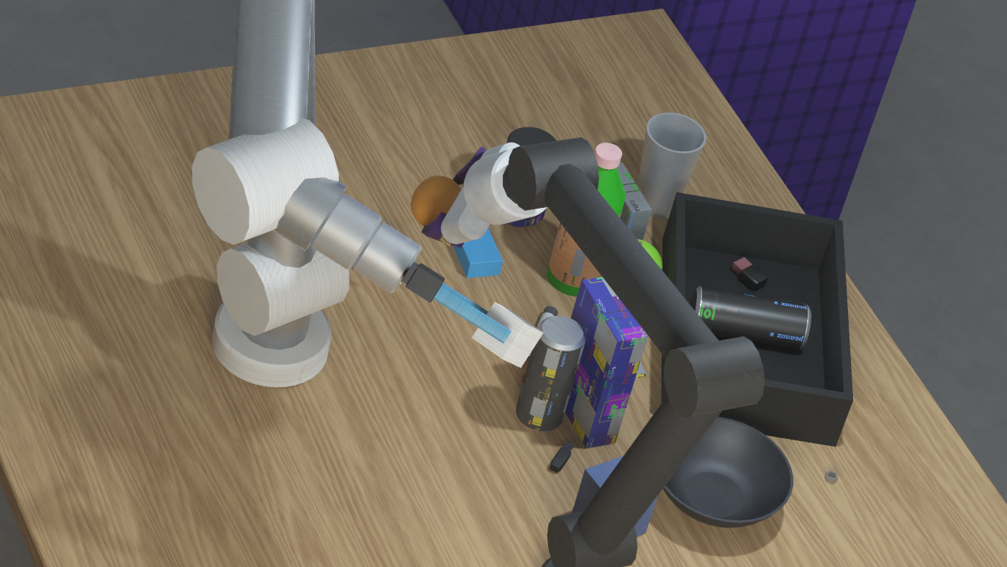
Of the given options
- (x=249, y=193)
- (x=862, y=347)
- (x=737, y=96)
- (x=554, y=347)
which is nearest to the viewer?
(x=249, y=193)

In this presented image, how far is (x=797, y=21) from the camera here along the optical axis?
4.199 metres

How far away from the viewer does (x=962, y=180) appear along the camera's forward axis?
472.1 centimetres

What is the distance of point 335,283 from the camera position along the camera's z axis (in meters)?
3.216

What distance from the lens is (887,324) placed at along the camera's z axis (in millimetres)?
4441

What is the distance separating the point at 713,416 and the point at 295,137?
490 millimetres

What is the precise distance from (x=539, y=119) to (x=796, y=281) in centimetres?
38.6

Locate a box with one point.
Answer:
(603, 363)

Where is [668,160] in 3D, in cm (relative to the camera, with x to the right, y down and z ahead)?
(19.3, -14.4, 351.0)

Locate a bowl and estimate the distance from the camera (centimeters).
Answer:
[731,477], 328.4 centimeters

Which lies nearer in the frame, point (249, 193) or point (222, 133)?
point (249, 193)

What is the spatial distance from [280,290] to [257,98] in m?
0.321

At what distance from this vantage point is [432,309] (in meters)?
3.395

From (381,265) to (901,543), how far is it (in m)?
0.730

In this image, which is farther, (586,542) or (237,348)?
(237,348)

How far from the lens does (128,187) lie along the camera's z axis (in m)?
3.449

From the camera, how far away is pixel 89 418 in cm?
317.6

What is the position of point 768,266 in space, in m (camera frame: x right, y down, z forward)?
(0.314, -0.020, 3.553)

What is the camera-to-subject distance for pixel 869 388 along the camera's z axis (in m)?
3.436
